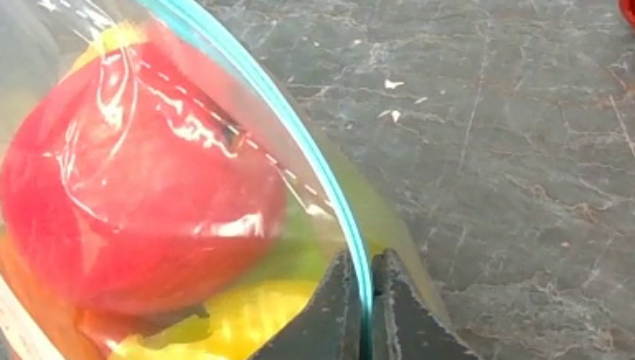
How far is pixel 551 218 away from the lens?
33.3 centimetres

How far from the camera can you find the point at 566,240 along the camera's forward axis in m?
0.325

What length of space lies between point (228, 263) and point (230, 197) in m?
0.017

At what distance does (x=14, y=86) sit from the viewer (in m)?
0.205

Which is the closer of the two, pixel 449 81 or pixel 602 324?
pixel 602 324

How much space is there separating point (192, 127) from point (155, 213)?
0.023 meters

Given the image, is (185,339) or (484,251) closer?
(185,339)

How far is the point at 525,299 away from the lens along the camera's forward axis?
312 mm

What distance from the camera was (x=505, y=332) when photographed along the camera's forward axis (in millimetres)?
305

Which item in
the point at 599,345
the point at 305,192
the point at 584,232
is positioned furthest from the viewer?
the point at 584,232

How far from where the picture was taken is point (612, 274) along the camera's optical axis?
1.012 ft

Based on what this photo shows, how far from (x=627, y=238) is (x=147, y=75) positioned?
0.234 meters

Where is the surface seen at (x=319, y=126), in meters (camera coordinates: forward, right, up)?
(0.408, 0.002, 0.031)

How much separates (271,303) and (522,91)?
0.834 ft

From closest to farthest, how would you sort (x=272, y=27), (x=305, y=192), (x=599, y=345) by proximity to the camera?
(x=305, y=192) → (x=599, y=345) → (x=272, y=27)

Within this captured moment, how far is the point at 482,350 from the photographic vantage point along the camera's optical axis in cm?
30.2

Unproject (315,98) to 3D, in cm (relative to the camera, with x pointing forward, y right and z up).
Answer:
(42.2, 0.0, 4.8)

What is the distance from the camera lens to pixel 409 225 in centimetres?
35.2

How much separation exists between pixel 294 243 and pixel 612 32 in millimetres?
301

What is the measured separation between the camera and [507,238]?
333mm

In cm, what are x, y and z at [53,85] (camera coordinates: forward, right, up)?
(19.8, -7.0, 2.6)

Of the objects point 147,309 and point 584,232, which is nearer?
point 147,309

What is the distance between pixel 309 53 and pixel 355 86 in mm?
45
